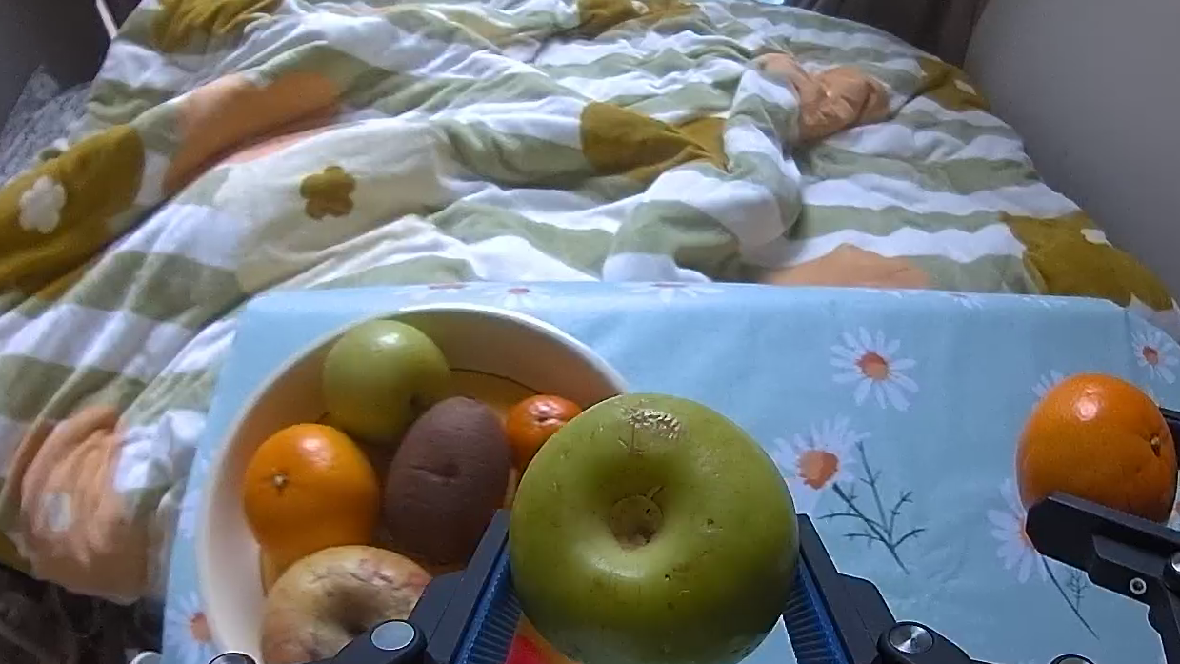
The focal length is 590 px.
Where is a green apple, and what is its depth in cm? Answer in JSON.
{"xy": [650, 521], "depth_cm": 8.8}
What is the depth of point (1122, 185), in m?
0.751
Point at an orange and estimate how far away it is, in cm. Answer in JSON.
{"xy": [311, 491], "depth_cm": 18.1}
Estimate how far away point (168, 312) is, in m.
0.465
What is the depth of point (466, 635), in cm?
7.9
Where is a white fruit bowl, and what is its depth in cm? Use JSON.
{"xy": [486, 345], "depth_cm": 26.0}
